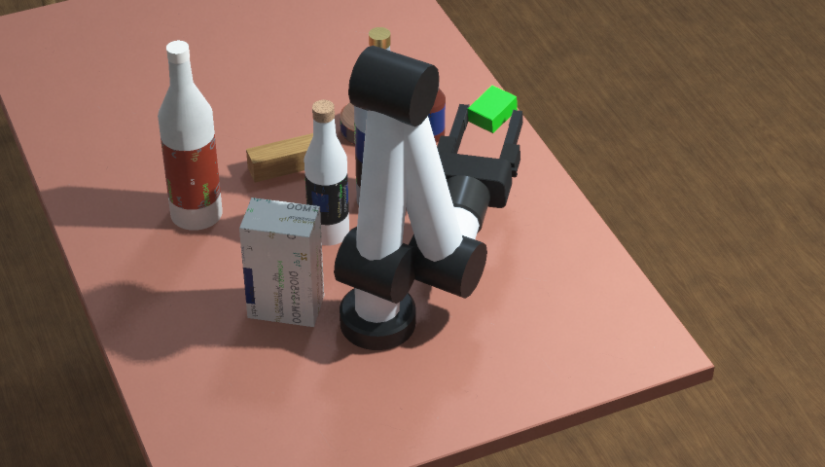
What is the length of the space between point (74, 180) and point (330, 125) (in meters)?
0.46

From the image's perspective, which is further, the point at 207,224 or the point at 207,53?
the point at 207,53

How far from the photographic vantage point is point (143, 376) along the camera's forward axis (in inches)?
89.45

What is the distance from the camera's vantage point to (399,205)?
7.183 feet

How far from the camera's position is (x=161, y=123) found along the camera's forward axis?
2.37m

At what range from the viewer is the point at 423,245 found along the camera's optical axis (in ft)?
7.37

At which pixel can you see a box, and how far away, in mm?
(282,262), 2264 mm

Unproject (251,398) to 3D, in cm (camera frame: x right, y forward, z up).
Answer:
(-21.2, 224.3, -21.7)

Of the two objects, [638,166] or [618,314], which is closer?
[618,314]

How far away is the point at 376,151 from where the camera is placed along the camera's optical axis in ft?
7.02

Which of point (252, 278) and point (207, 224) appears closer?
point (252, 278)

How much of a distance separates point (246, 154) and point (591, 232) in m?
0.53

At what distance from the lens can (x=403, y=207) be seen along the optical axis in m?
2.20

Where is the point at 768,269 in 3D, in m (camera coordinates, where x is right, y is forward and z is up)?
(0.720, 3.457, -0.074)

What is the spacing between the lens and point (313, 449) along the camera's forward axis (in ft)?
7.15

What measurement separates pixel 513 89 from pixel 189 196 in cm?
157.8

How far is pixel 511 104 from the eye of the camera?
2.47m

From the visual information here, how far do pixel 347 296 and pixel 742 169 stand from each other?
5.213 ft
